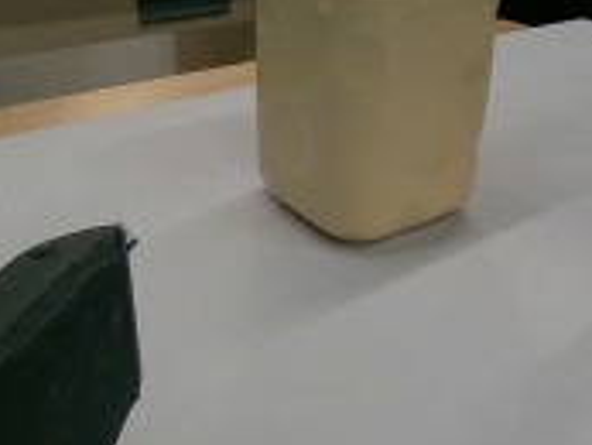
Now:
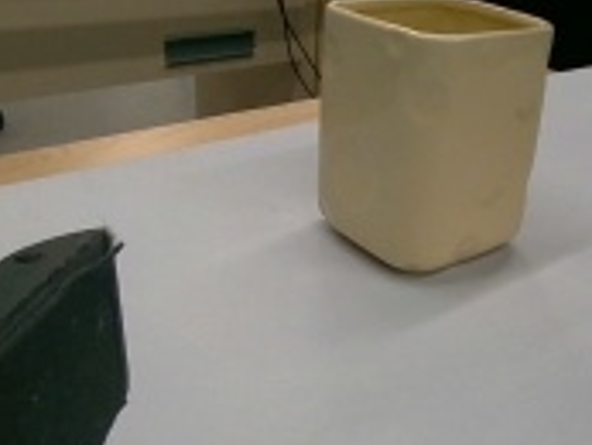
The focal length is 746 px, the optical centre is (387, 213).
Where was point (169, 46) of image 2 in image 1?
[142, 2]
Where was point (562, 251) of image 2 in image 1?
[517, 218]
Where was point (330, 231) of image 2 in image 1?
[271, 199]
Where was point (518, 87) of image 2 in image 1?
[462, 44]
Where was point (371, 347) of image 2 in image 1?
[303, 323]
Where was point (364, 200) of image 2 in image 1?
[302, 166]
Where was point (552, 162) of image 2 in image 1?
[515, 123]
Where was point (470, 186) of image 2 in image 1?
[413, 151]
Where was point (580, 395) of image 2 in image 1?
[520, 373]
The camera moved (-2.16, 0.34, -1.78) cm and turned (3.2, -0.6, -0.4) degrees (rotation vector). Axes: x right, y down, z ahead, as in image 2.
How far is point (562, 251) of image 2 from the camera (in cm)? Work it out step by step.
In image 1: (517, 218)
Lens distortion: small
With the camera's turn undone = (517, 218) rotated by (-3.2, 0.6, 0.4) degrees = (525, 261)
Disparity in x = 525 - 562 = -37 px
Pixels from centre = 525 - 387 = 138 px
Depth = (focal length * move right - pixels from centre * move ahead) / disparity = (746 * (-2.16) - 138 * (-1.78)) / (-37) = (-1611.36 - (-245.64)) / (-37) = -1365.72 / (-37) = 36.9 cm
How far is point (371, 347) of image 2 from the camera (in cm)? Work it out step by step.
In image 1: (303, 323)
Lens distortion: small
With the camera's turn undone = (303, 323) rotated by (-3.2, 0.6, 0.4) degrees = (309, 365)
Disparity in x = 309 - 371 = -62 px
Pixels from centre = 309 - 387 = -78 px
Depth = (focal length * move right - pixels from centre * move ahead) / disparity = (746 * (-2.16) - (-78) * (-1.78)) / (-62) = (-1611.36 - 138.84) / (-62) = -1750.2 / (-62) = 28.2 cm
